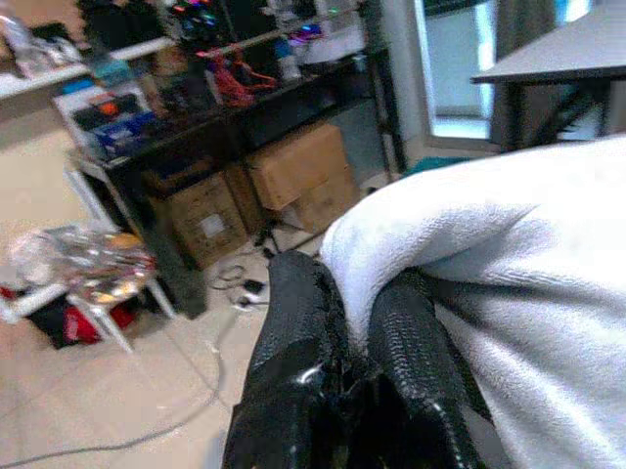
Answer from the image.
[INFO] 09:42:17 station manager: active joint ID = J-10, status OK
Of pixel (201, 419) and pixel (498, 316), which sits deeper in the scene?
pixel (201, 419)
Judging from the image, how far is pixel (201, 419) from pixel (586, 233) (meters)? Just the number.
1.20
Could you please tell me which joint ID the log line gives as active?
The active joint ID is J-10.
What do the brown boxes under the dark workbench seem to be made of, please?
They look like cardboard.
I want to know how far the spot @ (509, 294) is from pixel (352, 263). In meters, please. Just the number.
0.04
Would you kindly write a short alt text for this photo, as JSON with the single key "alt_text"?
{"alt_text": "A tilted view of a cluttered room, with a black gripper in front of white fabric and a workbench with boxes beneath it."}
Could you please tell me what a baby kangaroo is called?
A baby kangaroo is called a joey.
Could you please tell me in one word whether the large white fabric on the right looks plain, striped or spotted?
Plain
